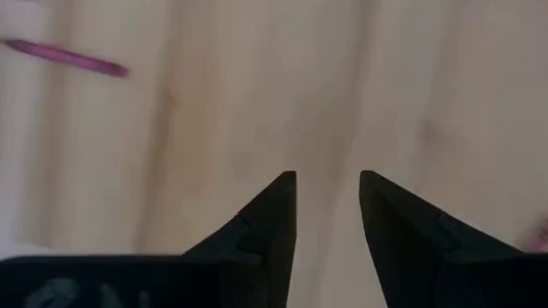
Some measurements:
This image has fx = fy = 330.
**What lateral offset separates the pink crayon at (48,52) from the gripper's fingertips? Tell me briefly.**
Maybe 0.192 meters left.

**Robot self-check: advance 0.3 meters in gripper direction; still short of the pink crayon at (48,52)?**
No.

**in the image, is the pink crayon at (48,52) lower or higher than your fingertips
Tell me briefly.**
The pink crayon at (48,52) is higher in the image.

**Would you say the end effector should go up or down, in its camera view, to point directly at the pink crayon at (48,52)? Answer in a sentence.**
Nudge it up.

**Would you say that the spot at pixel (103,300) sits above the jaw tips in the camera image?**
No.

